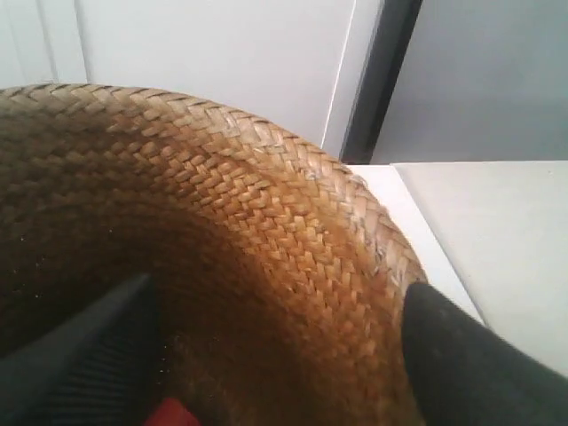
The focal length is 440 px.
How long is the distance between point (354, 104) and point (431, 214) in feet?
1.013

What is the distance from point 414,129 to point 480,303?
530 millimetres

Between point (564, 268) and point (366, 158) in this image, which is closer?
point (564, 268)

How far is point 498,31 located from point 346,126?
315 mm

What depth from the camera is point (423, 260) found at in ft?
1.629

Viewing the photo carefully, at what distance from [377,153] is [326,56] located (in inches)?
11.05

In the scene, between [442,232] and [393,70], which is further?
[393,70]

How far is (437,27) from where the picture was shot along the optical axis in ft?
2.550

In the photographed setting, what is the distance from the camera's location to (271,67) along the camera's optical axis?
723mm

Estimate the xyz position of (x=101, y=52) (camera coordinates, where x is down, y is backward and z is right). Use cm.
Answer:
(-21.2, -65.3, -26.8)

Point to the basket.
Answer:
(293, 223)

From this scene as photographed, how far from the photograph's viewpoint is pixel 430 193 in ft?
1.986

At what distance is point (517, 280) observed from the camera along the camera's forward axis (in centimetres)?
49.1

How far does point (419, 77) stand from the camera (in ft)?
2.753

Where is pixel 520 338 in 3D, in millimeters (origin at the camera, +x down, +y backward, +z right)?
(139, -431, 232)

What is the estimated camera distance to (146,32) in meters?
0.647

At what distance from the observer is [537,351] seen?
1.383 feet
